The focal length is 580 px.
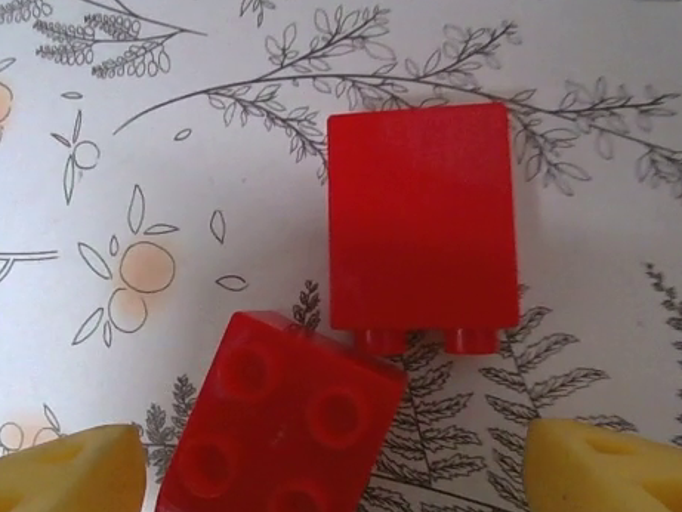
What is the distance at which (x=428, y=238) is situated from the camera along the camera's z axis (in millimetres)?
98

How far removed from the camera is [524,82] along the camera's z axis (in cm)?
11.3

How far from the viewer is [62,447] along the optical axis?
0.082 m

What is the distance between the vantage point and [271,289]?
11.8 centimetres

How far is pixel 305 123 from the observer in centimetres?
12.0

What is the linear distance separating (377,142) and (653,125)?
0.173 feet

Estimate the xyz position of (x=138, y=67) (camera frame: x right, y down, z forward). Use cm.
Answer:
(-4.6, -4.3, 12.7)

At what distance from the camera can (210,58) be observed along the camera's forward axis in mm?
125

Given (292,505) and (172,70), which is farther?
(172,70)

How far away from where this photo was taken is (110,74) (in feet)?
0.422

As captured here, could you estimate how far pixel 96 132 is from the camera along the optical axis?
0.419ft

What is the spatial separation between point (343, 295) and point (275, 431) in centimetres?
2.5

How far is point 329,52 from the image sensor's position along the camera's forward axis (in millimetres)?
120

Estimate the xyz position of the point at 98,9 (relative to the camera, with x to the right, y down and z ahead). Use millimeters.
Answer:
(-57, -58, 131)

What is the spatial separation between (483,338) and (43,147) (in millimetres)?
105

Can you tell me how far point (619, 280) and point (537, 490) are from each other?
0.041 meters

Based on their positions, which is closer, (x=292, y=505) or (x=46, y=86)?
(x=292, y=505)

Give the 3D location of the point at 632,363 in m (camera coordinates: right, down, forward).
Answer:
(0.052, 0.019, 0.105)

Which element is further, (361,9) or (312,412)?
(361,9)

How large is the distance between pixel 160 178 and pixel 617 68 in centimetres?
9.5

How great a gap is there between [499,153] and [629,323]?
4.0 cm
